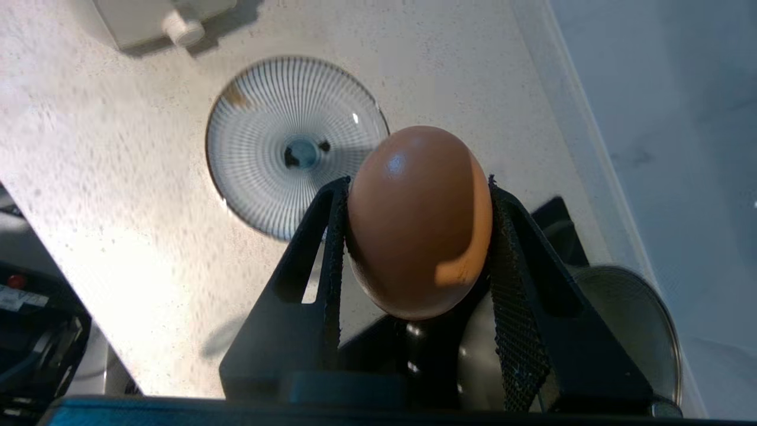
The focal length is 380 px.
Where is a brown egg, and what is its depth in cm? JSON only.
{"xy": [419, 203], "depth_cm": 9.9}
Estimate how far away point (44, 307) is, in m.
0.321
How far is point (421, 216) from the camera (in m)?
0.099
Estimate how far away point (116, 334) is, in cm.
32.3
